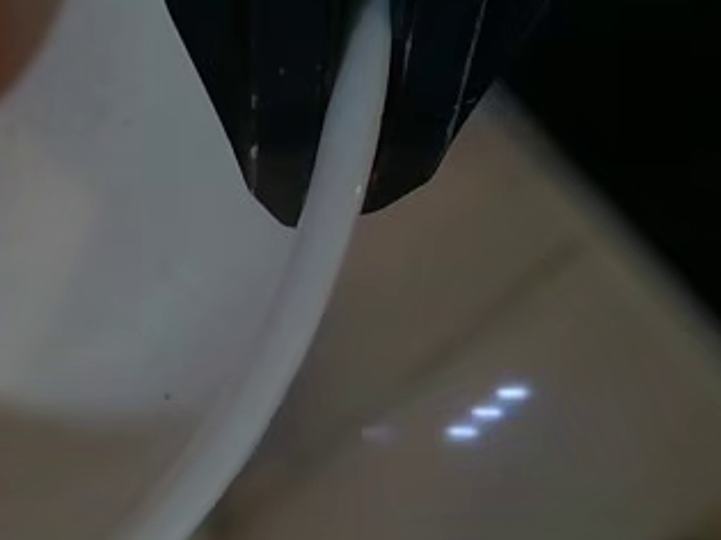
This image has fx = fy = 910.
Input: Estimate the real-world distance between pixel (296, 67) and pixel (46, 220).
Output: That's roughly 7.7cm.
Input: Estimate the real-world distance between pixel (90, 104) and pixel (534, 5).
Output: That's roughly 7.8cm.
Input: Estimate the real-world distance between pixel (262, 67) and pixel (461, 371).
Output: That's roughly 58.9cm.
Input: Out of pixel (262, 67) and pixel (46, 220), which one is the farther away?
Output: It's pixel (46, 220).
